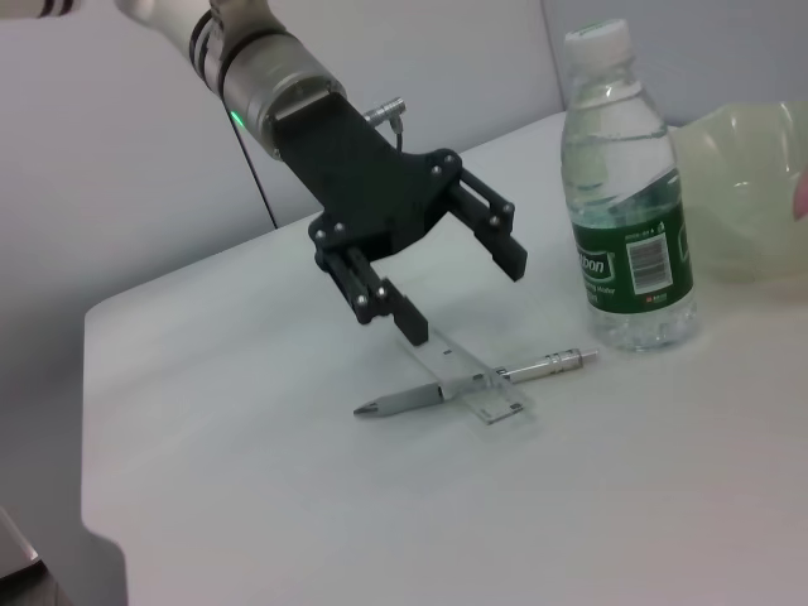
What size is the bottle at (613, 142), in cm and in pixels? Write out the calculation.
Actual size: about 17.9 cm
Edges: (591, 25), (653, 347)
Size in pixels = sqrt((653 - 591)^2 + (347 - 25)^2) = 328 px
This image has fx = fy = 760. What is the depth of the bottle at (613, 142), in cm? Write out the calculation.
Depth = focal length * actual size / size in pixels = 760 * 17.9 / 328 = 41.5 cm
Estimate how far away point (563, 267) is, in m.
0.565
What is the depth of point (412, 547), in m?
0.357
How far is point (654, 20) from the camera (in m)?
0.722
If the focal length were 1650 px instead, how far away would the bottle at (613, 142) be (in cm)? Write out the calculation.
Depth = focal length * actual size / size in pixels = 1650 * 17.9 / 328 = 90.0 cm
